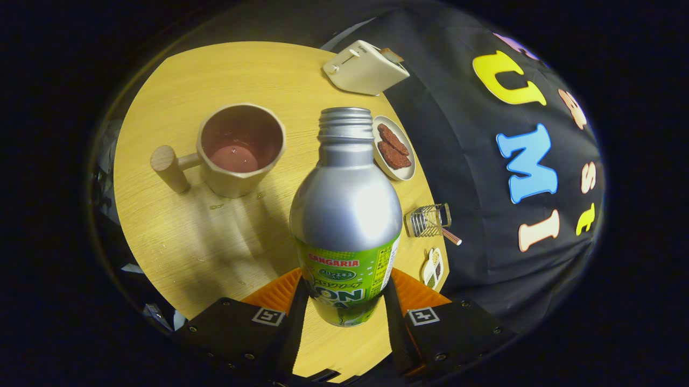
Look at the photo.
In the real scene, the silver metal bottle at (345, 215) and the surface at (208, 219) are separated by eight inches, point to point.
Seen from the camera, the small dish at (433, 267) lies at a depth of nineteen inches.
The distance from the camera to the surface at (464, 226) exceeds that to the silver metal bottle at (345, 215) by twenty-three inches.
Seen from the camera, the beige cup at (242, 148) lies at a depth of eight inches.
